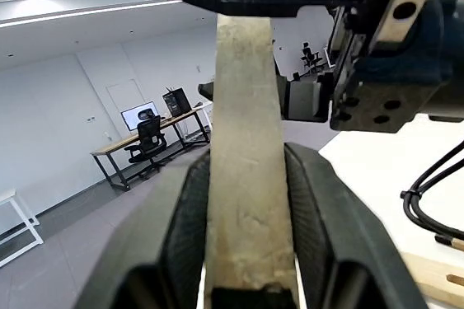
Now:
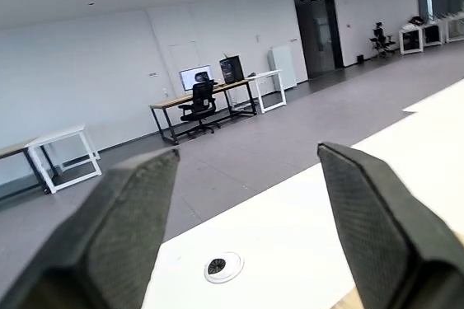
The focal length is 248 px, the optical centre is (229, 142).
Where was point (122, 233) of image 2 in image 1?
on the gripper
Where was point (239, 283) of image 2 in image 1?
out of view
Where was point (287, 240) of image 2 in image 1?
hidden
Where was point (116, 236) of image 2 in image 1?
on the gripper
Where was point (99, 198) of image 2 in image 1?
on the gripper
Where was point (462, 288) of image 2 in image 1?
on the gripper
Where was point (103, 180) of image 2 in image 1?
on the gripper
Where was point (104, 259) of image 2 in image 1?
on the gripper
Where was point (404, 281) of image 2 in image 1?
on the gripper
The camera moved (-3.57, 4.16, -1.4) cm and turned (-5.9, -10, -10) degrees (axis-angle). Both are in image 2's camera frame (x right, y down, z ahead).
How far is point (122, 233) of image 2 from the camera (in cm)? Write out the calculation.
In image 1: it moves with the camera, so can't triangulate
Depth ≈ 6.2 cm
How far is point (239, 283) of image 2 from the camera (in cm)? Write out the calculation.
In image 1: out of view, so can't triangulate
Depth ≈ 35.0 cm
